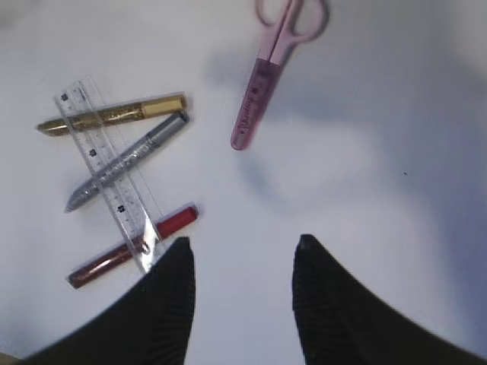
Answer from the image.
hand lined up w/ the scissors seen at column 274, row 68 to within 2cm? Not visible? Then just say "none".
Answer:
no
